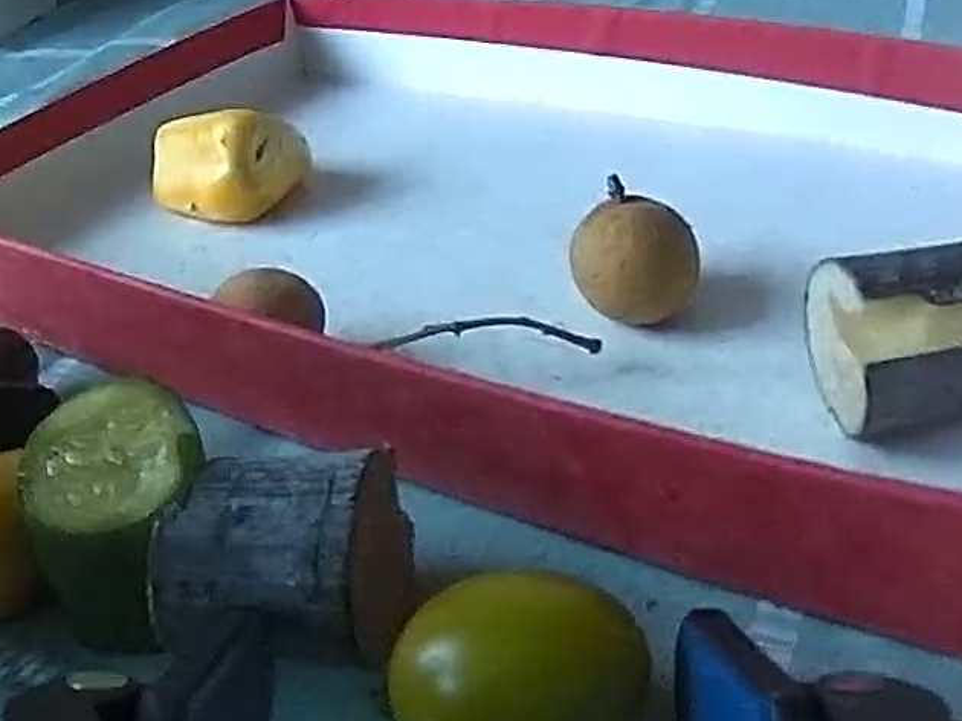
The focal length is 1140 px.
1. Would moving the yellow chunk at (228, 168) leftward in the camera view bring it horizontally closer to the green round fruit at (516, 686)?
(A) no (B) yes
(A)
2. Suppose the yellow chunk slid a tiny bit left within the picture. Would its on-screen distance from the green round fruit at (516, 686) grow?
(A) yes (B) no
(A)
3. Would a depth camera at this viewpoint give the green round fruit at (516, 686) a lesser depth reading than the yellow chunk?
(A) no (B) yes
(B)
